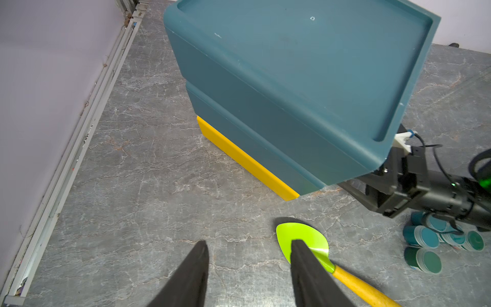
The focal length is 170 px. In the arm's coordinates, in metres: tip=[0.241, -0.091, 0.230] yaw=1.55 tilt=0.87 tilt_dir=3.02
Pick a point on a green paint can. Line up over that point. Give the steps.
Green paint can: at (422, 259)
Going straight down, the gripper lands at: (233, 234)
Gap right in the picture ≈ 0.310 m
Gap up in the picture ≈ -0.039 m
Picture right, in the arm's axes = (cos(yaw), sin(yaw)) = (cos(1.55), sin(1.55)) = (0.021, 1.000)
Picture up, in the arm's axes = (-sin(yaw), cos(yaw)) = (-1.000, 0.021)
Move = gap right × picture right + gap up × picture up = 0.310 × (0.021, 1.000) + (-0.039) × (-1.000, 0.021) = (0.046, 0.309) m
Target = tip + move = (0.241, -0.091) + (0.046, 0.309) = (0.287, 0.218) m
Length of the move = √(0.046² + 0.309²) = 0.312 m
Lined up before moving (within 0.02 m)? 0.312 ≥ 0.02, so no
